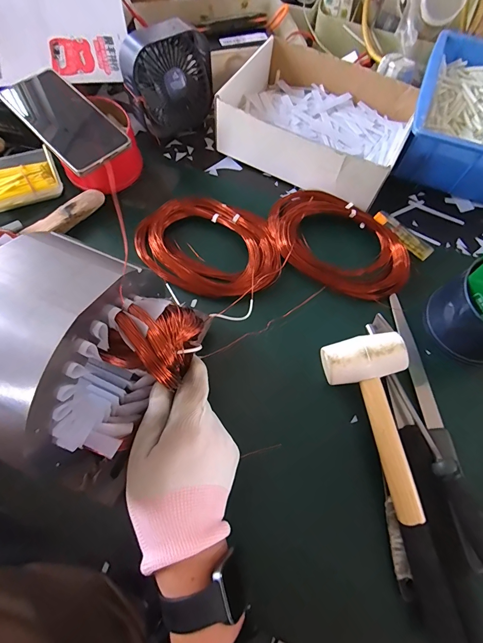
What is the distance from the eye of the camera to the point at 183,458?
0.232 m

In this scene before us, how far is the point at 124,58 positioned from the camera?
432 mm

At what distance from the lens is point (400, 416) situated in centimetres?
34.9

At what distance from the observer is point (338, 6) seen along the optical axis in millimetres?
539

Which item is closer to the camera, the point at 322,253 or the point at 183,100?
the point at 322,253

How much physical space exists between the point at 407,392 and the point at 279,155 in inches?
13.16

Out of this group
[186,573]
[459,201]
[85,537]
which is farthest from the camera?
[459,201]

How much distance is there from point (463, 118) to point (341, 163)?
22.0 centimetres

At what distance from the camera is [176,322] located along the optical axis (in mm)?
212

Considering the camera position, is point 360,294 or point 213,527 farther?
point 360,294

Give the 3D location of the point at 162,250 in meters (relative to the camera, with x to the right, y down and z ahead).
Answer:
(-0.099, -0.088, 0.418)

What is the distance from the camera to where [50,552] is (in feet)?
1.364

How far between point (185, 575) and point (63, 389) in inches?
5.97

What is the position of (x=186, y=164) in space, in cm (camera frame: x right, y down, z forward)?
(-8.2, -23.4, 49.7)

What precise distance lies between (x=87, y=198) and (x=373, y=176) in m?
0.363

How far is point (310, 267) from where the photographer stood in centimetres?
41.6

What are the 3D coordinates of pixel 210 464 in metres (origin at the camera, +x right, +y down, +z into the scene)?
(-0.023, 0.105, 0.245)

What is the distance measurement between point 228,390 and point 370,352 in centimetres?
15.8

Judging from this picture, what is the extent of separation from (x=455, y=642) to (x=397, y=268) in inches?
13.77

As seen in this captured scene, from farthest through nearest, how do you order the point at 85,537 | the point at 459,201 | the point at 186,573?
the point at 459,201 > the point at 85,537 > the point at 186,573

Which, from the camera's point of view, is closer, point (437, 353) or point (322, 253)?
point (437, 353)

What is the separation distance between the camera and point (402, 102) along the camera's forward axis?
48.3 centimetres

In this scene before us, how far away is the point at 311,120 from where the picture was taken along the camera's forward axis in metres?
0.476
